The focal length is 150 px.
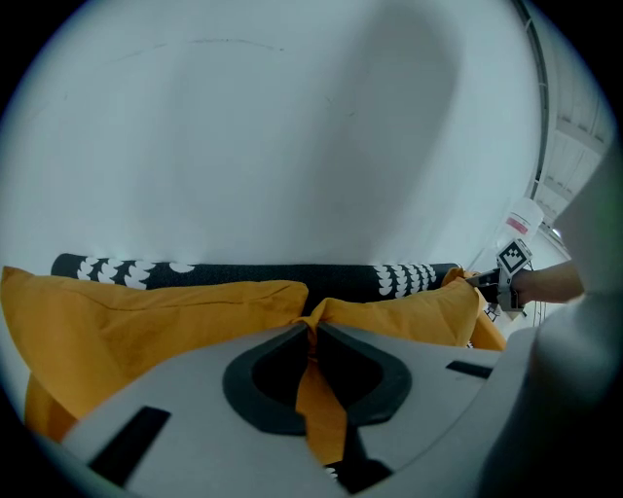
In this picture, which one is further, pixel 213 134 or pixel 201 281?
pixel 201 281

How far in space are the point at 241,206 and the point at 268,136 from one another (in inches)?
3.49

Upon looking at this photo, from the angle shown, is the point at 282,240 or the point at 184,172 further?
the point at 282,240

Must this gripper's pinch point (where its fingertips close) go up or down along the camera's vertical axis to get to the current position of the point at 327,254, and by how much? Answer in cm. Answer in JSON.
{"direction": "up", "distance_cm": 4.4}

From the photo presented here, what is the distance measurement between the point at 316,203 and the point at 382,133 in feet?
0.463

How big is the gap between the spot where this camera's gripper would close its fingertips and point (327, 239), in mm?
156

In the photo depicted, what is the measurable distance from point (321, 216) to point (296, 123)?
12.8 cm

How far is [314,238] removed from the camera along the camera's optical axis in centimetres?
23.8

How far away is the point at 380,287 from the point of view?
30.4cm

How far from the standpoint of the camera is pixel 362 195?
0.216 m

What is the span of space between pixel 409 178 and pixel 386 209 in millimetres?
72

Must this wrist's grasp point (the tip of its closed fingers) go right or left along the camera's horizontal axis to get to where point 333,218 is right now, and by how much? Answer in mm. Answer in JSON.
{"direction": "right", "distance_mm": 28}

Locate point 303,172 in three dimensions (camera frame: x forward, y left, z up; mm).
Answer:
(171, 9, 96)

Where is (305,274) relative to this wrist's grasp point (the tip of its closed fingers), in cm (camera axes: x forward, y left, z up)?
(14.1, 1.8, 0.9)

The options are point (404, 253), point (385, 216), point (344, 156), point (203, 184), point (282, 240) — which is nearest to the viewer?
point (203, 184)

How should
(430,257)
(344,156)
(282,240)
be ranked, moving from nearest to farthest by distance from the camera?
1. (344,156)
2. (282,240)
3. (430,257)

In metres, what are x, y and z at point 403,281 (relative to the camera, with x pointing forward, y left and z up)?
(0.340, -0.240, -0.084)

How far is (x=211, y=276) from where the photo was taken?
0.623ft

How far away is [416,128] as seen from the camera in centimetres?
16.7

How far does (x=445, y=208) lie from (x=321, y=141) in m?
0.381

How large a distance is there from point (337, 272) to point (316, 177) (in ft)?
0.575

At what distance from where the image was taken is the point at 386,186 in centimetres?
21.9

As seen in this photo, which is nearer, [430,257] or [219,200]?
[219,200]

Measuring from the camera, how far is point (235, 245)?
0.199 metres

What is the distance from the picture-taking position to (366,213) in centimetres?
24.1

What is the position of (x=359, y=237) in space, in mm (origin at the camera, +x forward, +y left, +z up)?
(270, -93, 22)

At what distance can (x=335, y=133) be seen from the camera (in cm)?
15.2
